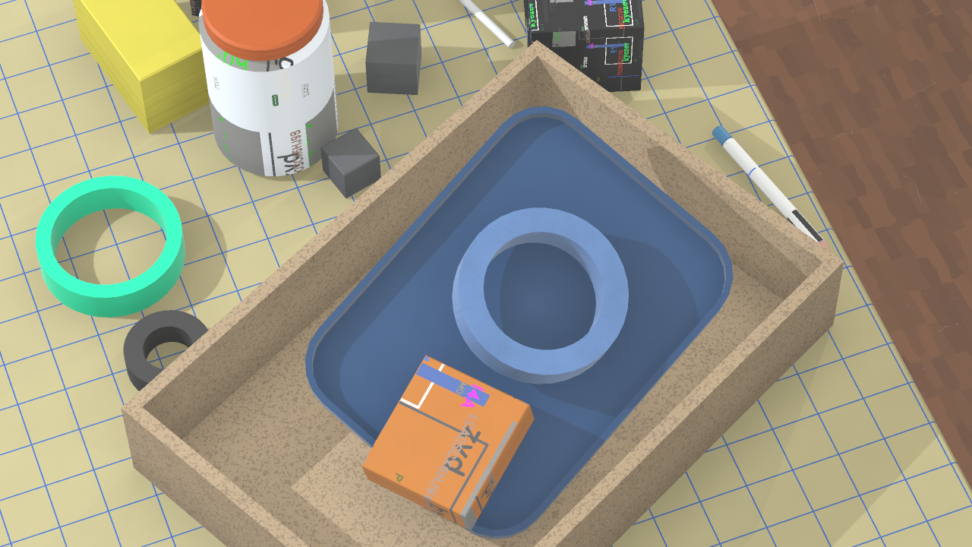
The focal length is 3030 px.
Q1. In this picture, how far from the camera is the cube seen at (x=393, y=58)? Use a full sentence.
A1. From the viewpoint of this photo, the cube seen at (x=393, y=58) is 2.04 m away.

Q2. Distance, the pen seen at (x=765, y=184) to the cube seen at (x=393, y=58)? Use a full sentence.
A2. The distance from the pen seen at (x=765, y=184) to the cube seen at (x=393, y=58) is 0.26 m.

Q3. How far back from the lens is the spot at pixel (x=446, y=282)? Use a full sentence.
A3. The depth of the spot at pixel (x=446, y=282) is 1.91 m.

